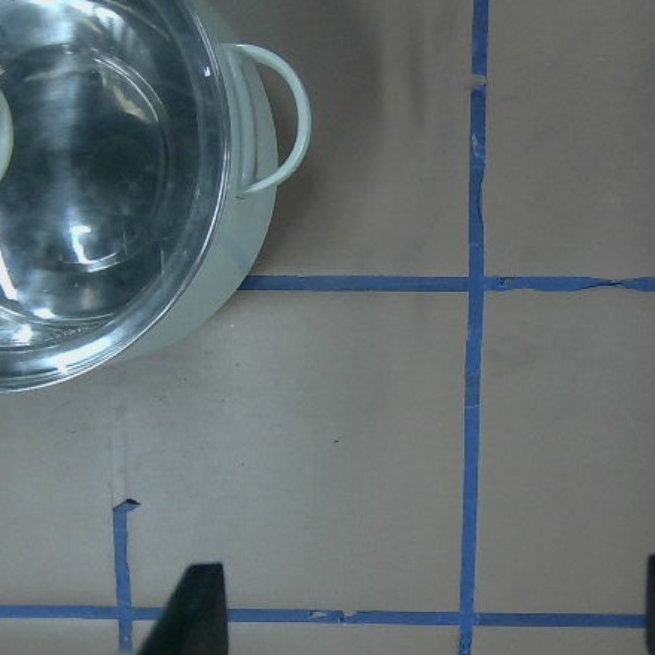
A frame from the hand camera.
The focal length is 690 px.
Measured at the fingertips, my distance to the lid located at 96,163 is 0.35 meters.
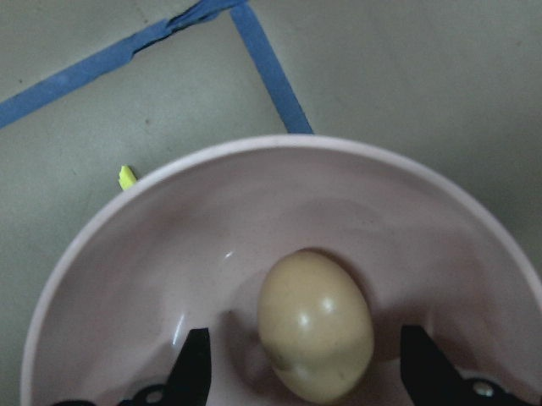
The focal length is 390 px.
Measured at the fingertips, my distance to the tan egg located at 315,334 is 0.02 meters.
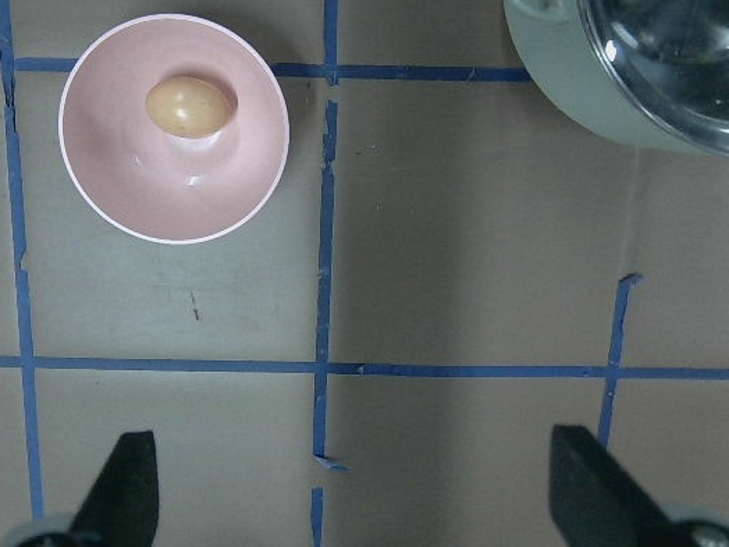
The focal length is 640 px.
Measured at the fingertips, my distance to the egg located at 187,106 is 0.33 meters.
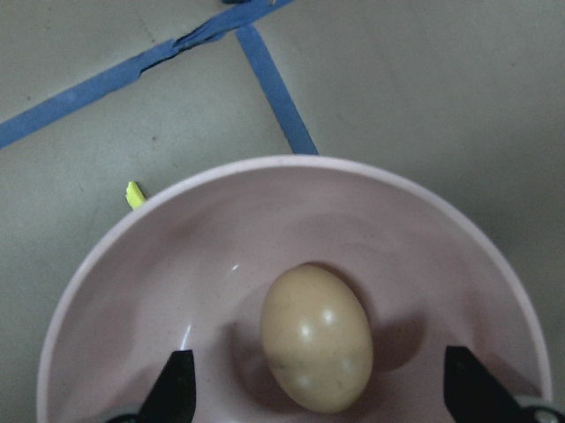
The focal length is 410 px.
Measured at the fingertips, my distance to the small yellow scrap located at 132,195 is 0.11 meters.
